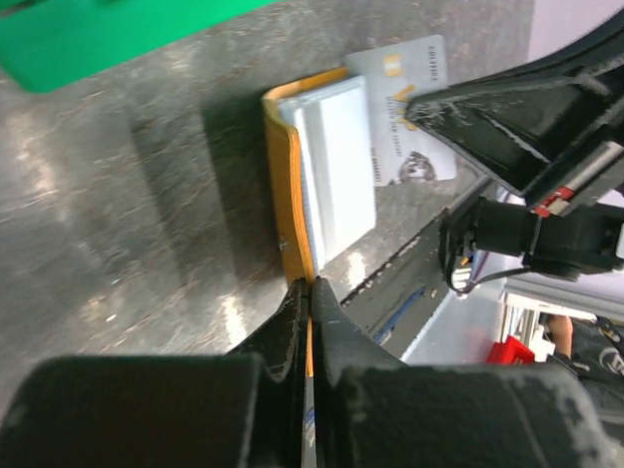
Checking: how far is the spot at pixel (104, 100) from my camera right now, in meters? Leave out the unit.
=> 0.127
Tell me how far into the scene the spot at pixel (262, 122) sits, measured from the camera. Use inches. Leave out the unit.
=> 7.3
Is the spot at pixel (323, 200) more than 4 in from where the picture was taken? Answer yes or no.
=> Yes.
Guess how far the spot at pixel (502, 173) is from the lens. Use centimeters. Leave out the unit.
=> 21.9
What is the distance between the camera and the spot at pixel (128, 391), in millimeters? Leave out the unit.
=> 32
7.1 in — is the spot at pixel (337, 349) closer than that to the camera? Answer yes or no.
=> Yes.
